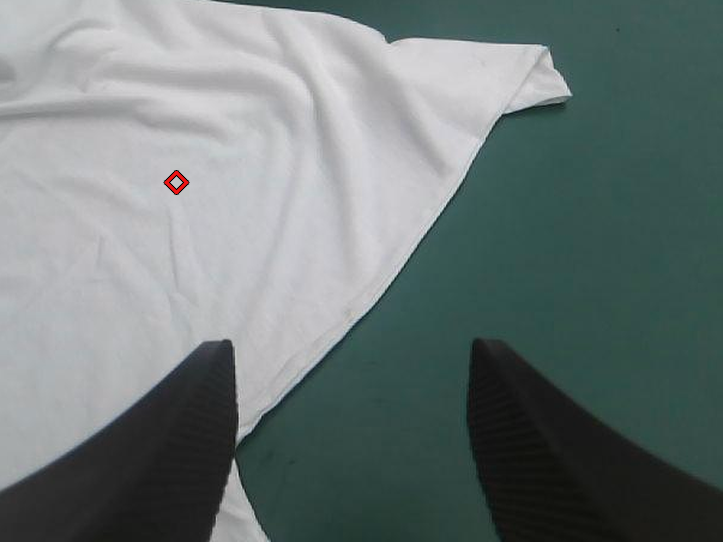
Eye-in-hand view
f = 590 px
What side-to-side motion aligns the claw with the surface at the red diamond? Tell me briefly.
Looks like 11.7 centimetres to the left.
